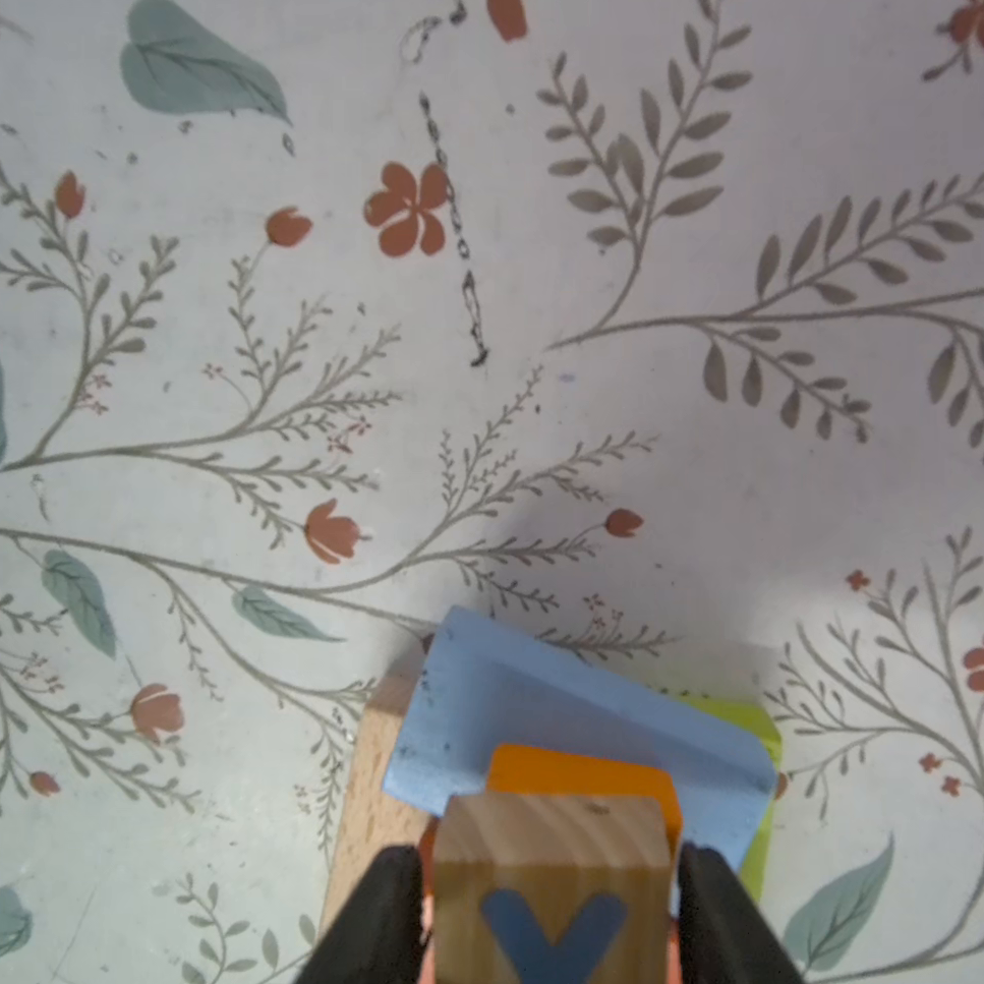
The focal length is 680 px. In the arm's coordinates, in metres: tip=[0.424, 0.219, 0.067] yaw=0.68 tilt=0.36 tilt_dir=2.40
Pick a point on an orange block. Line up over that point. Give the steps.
Orange block: at (575, 771)
Where the gripper would land: (543, 888)
Offset right in the image: about 0.004 m
Offset up in the image: about 0.008 m
Image right, in the arm's axes = (cos(yaw), sin(yaw)) = (cos(0.68), sin(0.68)) = (0.778, 0.629)
Image up, in the arm's axes = (-sin(yaw), cos(yaw)) = (-0.629, 0.778)
Move = offset right * image right + offset up * image up = 0.004 * (0.778, 0.629) + 0.008 * (-0.629, 0.778) = (-0.002, 0.009) m
Goal = tip + move = (0.424, 0.219) + (-0.002, 0.009) = (0.422, 0.228) m
Length of the move = sqrt((-0.002)^2 + 0.009^2) = 0.009 m
Lined up before the move (within 0.02 m)? 0.009 < 0.02, so yes
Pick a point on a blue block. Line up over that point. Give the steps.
Blue block: at (530, 709)
Where the gripper would land: (543, 888)
Offset right in the image: about -0.003 m
Offset up in the image: about 0.017 m
Image right, in the arm's axes = (cos(yaw), sin(yaw)) = (cos(0.68), sin(0.68)) = (0.778, 0.629)
Image up, in the arm's axes = (-sin(yaw), cos(yaw)) = (-0.629, 0.778)
Move = offset right * image right + offset up * image up = -0.003 * (0.778, 0.629) + 0.017 * (-0.629, 0.778) = (-0.013, 0.011) m
Goal = tip + move = (0.424, 0.219) + (-0.013, 0.011) = (0.411, 0.230) m
Length of the move = sqrt((-0.013)^2 + 0.011^2) = 0.017 m
Lined up before the move (within 0.02 m)? 0.017 < 0.02, so yes
